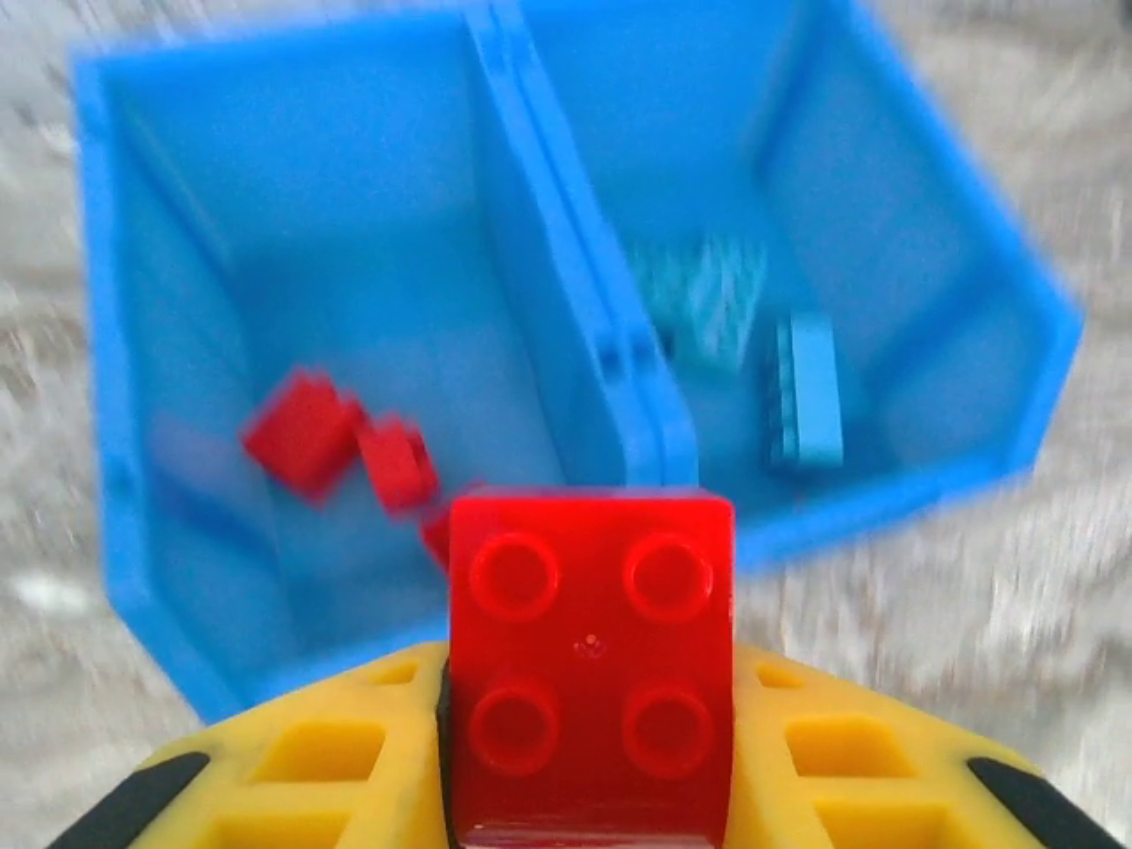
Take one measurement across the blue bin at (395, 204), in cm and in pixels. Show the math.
Physical size ≈ 30.3 cm
Edge pixels: (96, 394), (1040, 266)
Size in pixels = sqrt((1040 - 96)^2 + (394 - 266)^2) = 953 px
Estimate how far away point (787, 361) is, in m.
0.31
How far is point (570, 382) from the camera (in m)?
0.25
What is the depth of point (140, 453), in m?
0.19
